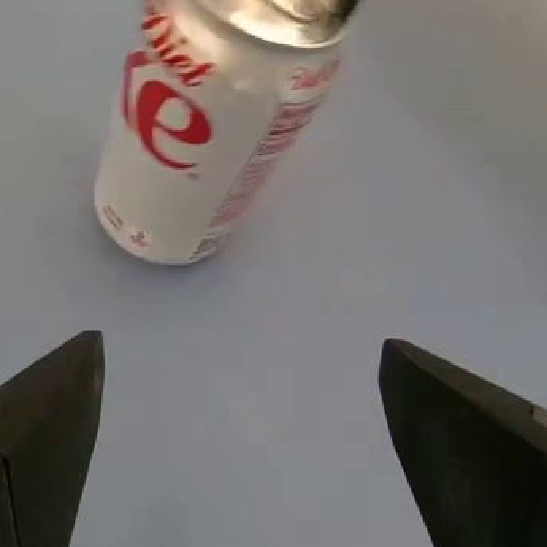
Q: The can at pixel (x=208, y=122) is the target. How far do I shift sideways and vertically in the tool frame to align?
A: 0.8 centimetres left, 4.5 centimetres up
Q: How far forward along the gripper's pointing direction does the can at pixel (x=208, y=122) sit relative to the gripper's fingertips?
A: 6.2 centimetres
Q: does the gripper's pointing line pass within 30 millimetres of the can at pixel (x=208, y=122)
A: no
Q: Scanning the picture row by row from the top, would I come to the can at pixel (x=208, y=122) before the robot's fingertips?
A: yes
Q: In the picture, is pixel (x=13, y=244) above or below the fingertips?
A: above
